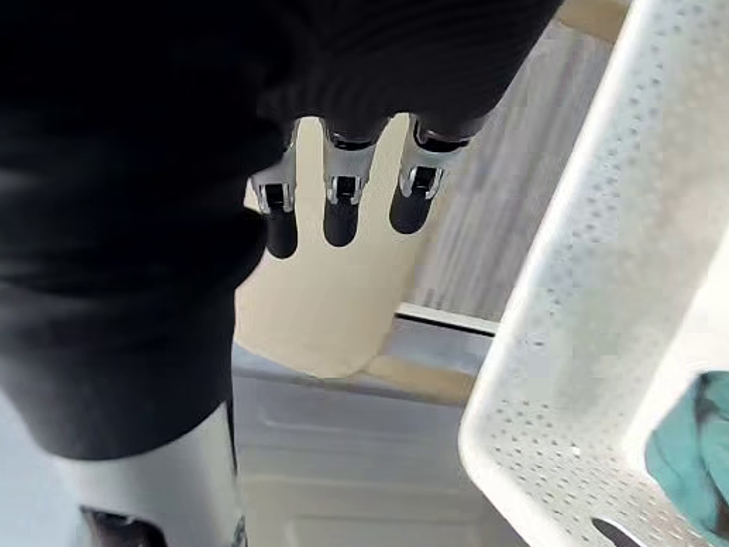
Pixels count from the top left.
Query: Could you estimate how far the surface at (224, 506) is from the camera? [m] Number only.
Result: 0.074
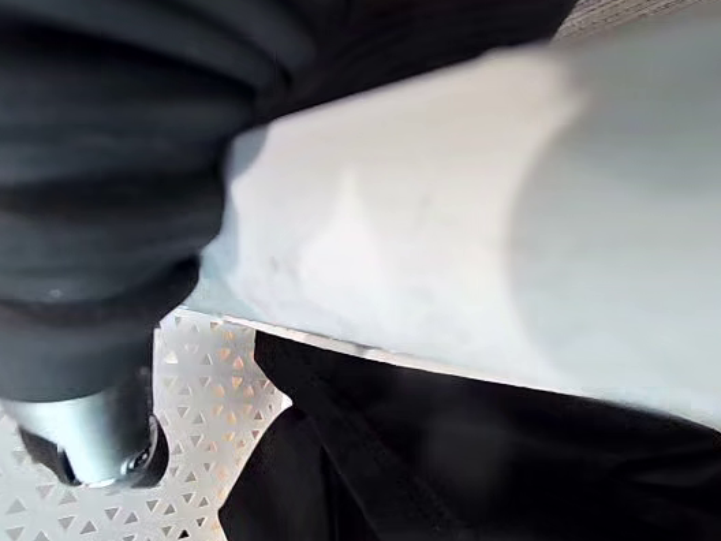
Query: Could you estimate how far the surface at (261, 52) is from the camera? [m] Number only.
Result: 0.047
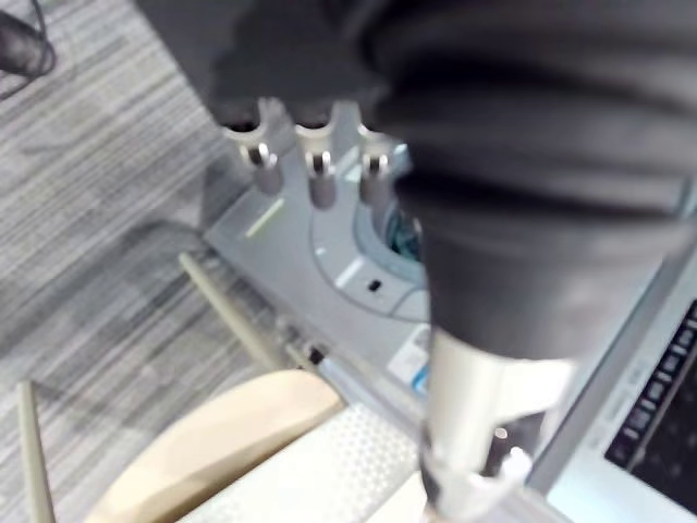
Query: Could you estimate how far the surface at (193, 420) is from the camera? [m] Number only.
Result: 0.331
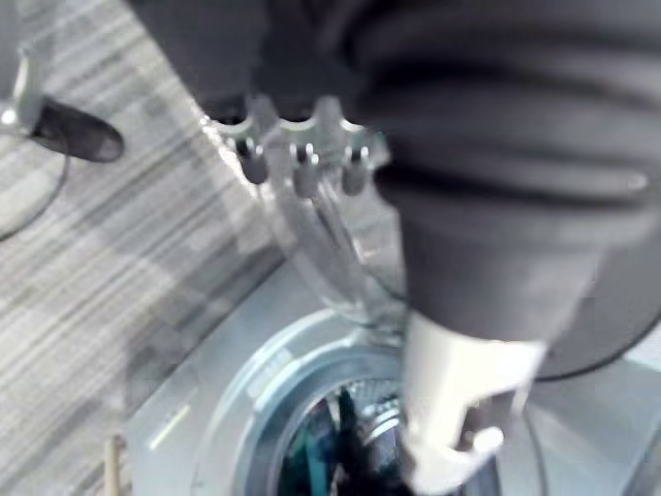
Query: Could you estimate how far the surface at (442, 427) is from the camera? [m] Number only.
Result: 0.067
